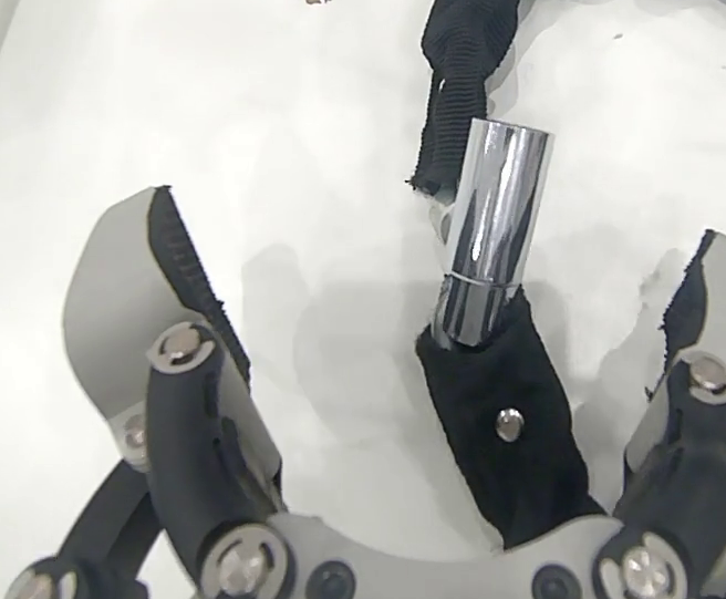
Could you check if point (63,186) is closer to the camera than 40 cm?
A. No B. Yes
B
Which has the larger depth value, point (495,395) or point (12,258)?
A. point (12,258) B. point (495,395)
A
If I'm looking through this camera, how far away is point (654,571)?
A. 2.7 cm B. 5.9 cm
B
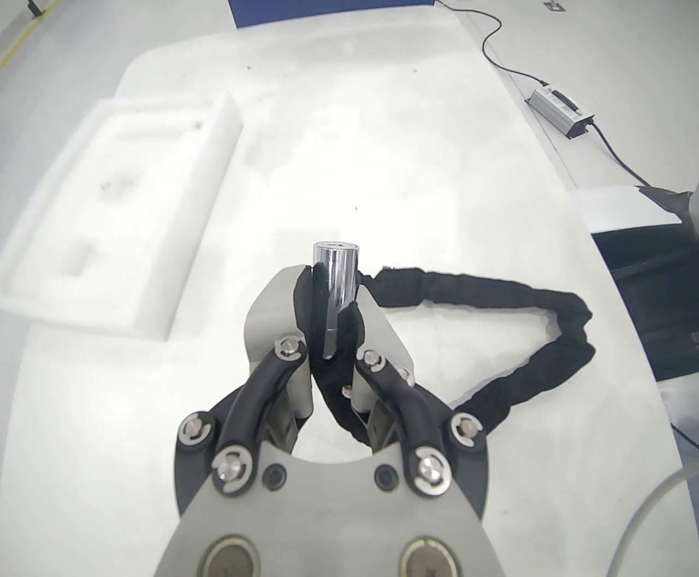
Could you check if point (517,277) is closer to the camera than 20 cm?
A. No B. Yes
A
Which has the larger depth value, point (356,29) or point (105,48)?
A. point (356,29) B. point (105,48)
B
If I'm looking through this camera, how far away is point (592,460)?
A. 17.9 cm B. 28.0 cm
A
